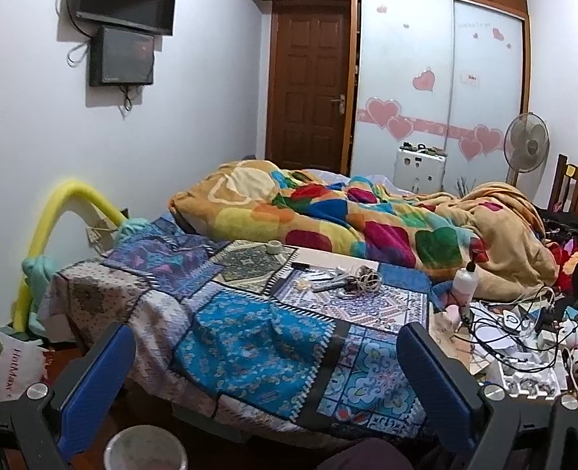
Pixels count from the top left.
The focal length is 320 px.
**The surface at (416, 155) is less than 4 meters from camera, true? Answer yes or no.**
yes

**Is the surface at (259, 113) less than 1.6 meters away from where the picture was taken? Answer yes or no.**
no

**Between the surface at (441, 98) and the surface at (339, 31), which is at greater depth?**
the surface at (339, 31)

